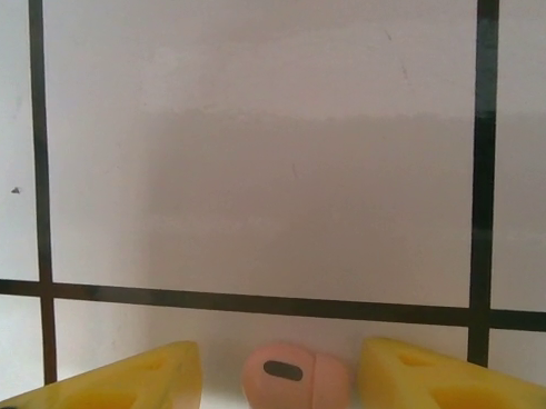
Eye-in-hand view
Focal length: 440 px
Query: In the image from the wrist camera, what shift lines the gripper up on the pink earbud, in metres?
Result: Right 0.002 m and down 0.004 m.
